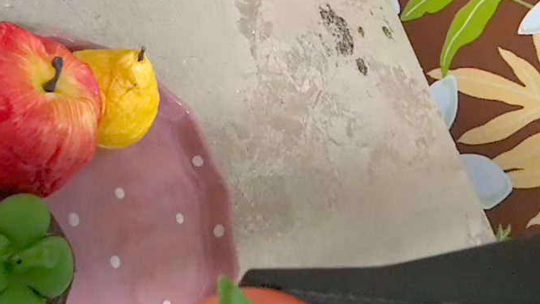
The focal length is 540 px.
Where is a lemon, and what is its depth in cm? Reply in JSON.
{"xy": [121, 69], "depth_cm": 27.3}
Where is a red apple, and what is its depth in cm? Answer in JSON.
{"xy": [8, 133], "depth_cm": 21.4}
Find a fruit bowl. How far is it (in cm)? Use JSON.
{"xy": [143, 210], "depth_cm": 31.6}
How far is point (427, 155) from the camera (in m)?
0.589
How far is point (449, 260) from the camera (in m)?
0.128
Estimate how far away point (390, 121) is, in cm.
56.6
